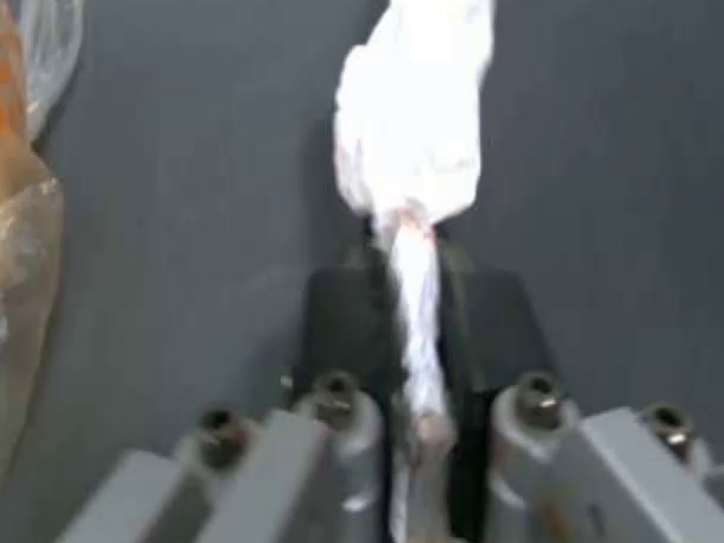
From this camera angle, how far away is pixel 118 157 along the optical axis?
0.149m

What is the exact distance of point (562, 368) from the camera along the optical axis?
12.7 cm

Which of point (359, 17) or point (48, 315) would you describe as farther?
point (359, 17)

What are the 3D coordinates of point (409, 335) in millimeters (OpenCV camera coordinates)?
(9, 9, 112)

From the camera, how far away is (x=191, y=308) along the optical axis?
0.443 feet

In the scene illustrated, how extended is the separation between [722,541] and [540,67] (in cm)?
12.2

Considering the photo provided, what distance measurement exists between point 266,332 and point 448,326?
4.6cm

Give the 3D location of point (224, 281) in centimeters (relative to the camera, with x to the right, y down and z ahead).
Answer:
(-3.3, 0.2, 13.8)

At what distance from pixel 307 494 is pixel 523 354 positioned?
45 millimetres

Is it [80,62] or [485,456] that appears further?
[80,62]

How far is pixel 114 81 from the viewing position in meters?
0.159

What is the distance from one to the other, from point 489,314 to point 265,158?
0.237 ft

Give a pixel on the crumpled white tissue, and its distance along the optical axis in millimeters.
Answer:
(417, 107), 131 millimeters

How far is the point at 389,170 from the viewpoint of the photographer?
0.129m

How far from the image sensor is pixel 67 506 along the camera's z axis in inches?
4.59

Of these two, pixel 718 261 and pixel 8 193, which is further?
pixel 718 261

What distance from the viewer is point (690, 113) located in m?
0.159

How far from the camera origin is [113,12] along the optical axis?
17.0cm
